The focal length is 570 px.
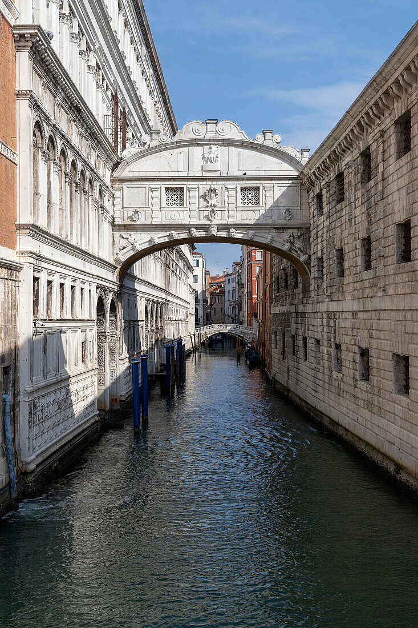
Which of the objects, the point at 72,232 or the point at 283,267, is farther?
the point at 283,267

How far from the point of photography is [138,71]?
25.3 meters

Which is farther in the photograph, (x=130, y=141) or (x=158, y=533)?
(x=130, y=141)

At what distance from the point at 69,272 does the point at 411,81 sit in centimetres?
799

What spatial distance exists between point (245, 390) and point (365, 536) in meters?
18.2

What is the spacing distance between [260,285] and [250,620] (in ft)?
130

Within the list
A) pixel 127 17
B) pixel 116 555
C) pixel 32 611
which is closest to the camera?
pixel 32 611

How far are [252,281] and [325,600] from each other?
187 feet

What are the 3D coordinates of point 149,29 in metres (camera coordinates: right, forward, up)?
(-2.80, 26.48, 13.28)

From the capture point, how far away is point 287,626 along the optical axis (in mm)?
6391

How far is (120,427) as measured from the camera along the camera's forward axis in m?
17.3

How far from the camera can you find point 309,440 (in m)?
15.3

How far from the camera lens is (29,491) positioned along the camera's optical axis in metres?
9.97

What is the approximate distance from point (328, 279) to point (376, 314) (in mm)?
4580

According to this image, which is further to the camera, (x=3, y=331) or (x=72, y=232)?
(x=72, y=232)

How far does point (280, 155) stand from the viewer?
18.6 meters

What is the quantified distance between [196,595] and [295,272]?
1605cm

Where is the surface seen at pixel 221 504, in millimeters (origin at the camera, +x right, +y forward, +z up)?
(233, 10508, -3525)

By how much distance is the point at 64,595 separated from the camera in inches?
277

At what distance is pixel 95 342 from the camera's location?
1583 centimetres

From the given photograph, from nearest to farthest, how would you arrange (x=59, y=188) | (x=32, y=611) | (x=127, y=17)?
(x=32, y=611) < (x=59, y=188) < (x=127, y=17)

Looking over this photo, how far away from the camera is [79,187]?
1430cm

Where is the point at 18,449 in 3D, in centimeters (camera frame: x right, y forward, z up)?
(-328, 977, -233)
